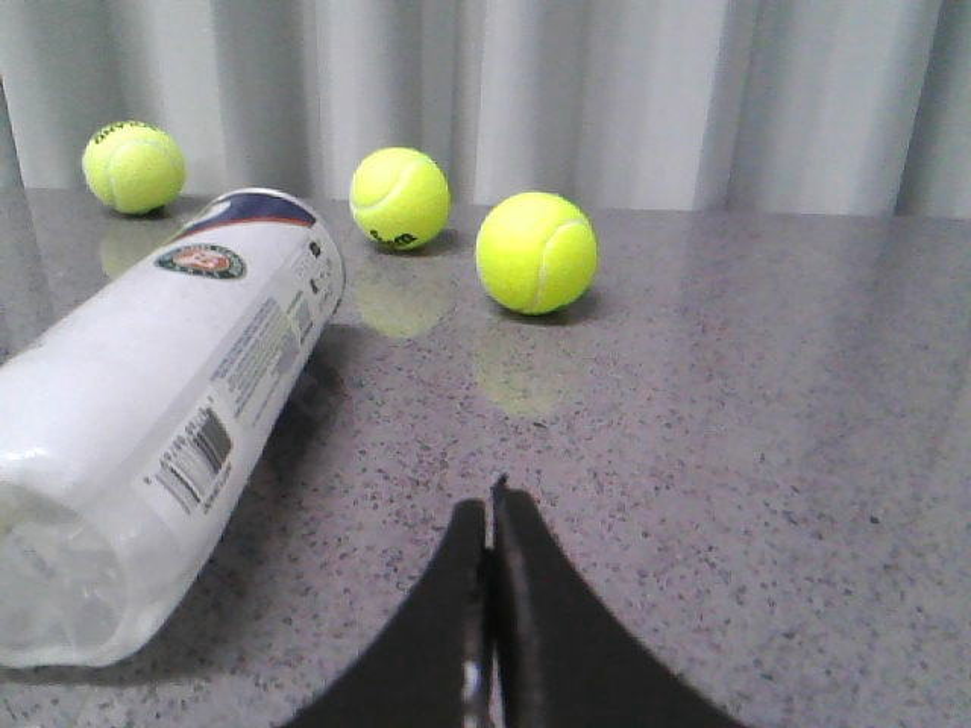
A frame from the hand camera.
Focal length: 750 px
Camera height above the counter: 16.5 cm
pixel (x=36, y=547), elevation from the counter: 4.5 cm
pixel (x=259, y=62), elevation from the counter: 10.2 cm
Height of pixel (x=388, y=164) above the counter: 5.9 cm
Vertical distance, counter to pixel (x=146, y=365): 6.9 cm
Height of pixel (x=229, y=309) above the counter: 6.6 cm
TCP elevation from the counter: 8.6 cm
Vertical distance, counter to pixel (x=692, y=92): 9.5 cm
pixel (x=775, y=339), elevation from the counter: 0.0 cm
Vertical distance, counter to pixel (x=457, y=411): 0.0 cm
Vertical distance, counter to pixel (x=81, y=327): 7.3 cm
